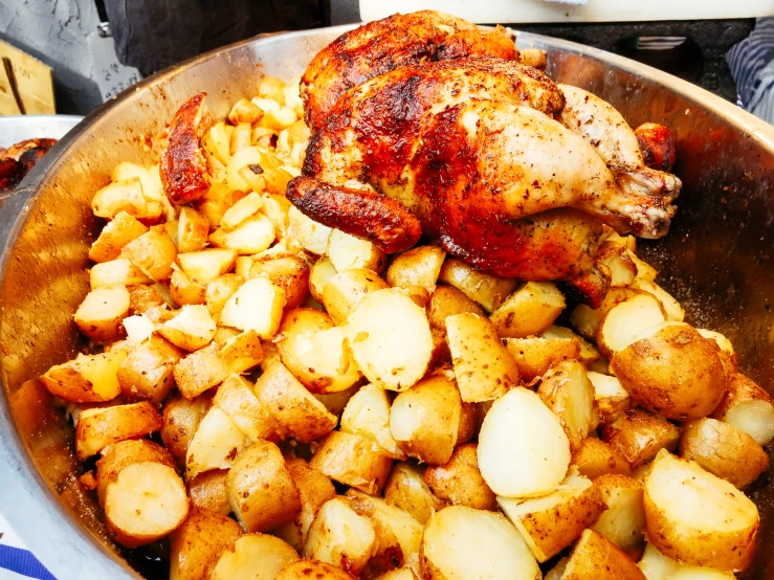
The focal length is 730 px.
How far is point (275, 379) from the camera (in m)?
0.368
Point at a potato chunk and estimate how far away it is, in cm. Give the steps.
Location: (694, 518)
Endpoints: (648, 473), (750, 560)
Size in the image = √((750 − 648)² + (560 − 473)²) = 134 px
Physical size ≈ 5.8 cm
Depth = focal length × physical size ÷ size in the image = 730 × 5.8 ÷ 134 = 31.6 cm
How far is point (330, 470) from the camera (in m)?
0.357
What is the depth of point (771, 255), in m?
0.419
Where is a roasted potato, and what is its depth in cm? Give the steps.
Location: (523, 446)
Endpoints: (514, 388), (529, 496)
Size in the image = √((529 − 514)² + (496 − 388)²) = 109 px
Physical size ≈ 4.9 cm
Depth = focal length × physical size ÷ size in the image = 730 × 4.9 ÷ 109 = 32.8 cm
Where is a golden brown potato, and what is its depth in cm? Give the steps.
Location: (477, 540)
Endpoints: (422, 538), (534, 558)
Size in the image = √((534 − 422)² + (558 − 538)²) = 114 px
Physical size ≈ 4.9 cm
Depth = focal length × physical size ÷ size in the image = 730 × 4.9 ÷ 114 = 31.4 cm
